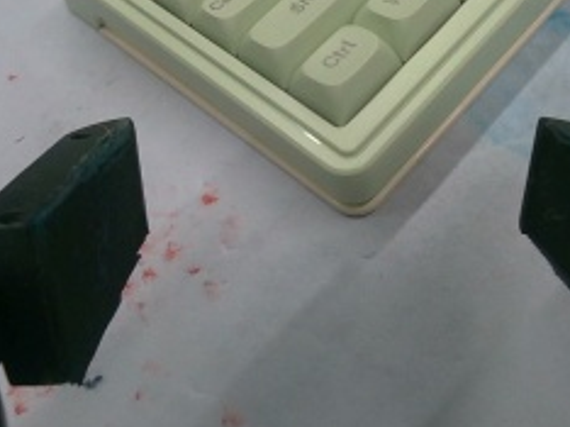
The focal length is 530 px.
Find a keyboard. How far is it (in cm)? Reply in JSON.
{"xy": [330, 10], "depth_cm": 13.1}
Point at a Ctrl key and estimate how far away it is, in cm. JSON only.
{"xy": [339, 79], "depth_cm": 12.0}
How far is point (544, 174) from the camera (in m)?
0.094
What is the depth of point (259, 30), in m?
0.131
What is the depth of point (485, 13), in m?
0.130
